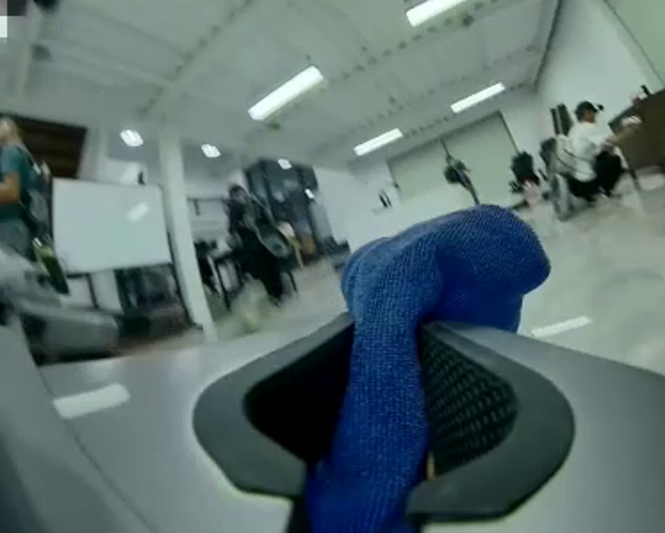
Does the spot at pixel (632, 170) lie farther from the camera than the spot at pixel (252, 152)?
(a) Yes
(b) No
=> (b)
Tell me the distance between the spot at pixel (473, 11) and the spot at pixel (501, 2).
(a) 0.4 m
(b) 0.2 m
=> (a)
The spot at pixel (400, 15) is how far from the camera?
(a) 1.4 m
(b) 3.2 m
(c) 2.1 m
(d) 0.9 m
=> (c)
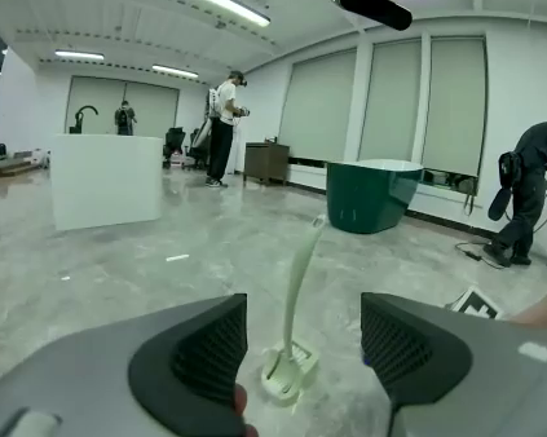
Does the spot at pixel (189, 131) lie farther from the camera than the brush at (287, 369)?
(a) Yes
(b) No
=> (a)
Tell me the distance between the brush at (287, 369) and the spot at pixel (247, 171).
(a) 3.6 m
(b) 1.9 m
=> (a)
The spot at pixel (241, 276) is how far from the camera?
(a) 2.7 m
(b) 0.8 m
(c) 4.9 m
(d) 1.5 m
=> (b)
